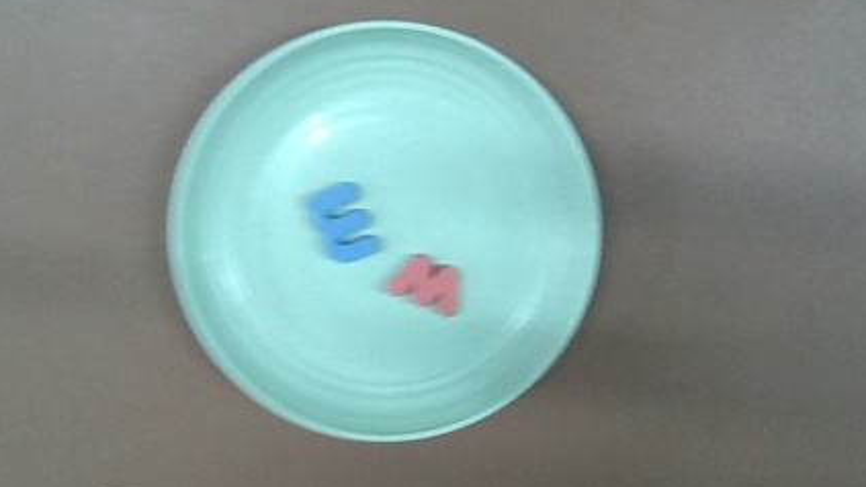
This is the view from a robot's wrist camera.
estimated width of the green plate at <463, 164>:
202 millimeters
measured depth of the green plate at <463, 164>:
390 millimeters
